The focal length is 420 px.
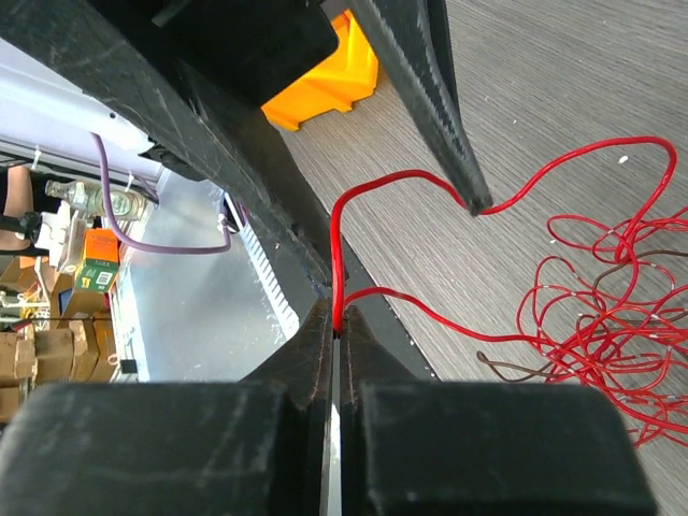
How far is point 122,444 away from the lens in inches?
1.23

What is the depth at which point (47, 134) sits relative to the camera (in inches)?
27.38

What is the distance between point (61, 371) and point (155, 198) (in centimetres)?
224.1

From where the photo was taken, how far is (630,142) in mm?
244

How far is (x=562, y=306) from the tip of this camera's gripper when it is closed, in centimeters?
18.0

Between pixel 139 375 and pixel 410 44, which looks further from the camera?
pixel 139 375

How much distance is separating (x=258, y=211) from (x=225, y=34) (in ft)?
0.19

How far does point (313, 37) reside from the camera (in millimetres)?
141

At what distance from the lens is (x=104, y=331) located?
8.822 feet

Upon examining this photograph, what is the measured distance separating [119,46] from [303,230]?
63mm

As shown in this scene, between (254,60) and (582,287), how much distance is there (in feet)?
0.74

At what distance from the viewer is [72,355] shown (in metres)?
2.45

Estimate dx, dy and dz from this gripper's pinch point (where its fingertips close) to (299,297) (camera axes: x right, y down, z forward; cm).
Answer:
(-4.6, 2.4, 30.0)

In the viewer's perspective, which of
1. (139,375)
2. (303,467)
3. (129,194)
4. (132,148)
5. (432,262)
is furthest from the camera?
(129,194)

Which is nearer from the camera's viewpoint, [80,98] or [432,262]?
[432,262]

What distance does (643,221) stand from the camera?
0.773 ft

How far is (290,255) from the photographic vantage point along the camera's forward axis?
470 mm

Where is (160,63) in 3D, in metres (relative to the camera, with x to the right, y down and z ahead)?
(-0.045, -0.047, 0.101)

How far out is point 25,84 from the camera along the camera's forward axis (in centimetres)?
36.3

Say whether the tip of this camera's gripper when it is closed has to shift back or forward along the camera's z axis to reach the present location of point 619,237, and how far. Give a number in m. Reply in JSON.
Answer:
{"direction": "forward", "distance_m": 0.088}

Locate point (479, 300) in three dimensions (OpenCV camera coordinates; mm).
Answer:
(97, 31, 304)

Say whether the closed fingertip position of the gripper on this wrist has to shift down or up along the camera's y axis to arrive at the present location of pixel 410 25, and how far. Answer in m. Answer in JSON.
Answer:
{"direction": "up", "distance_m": 0.071}

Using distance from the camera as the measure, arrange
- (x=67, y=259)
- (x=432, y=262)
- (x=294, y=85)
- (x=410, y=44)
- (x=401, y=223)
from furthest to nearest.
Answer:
(x=67, y=259), (x=294, y=85), (x=401, y=223), (x=432, y=262), (x=410, y=44)

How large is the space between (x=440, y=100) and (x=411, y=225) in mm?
259

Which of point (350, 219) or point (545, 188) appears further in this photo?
point (350, 219)

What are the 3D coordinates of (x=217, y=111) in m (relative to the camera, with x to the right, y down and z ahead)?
(-0.034, -0.039, 0.112)

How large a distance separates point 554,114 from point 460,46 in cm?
11.1
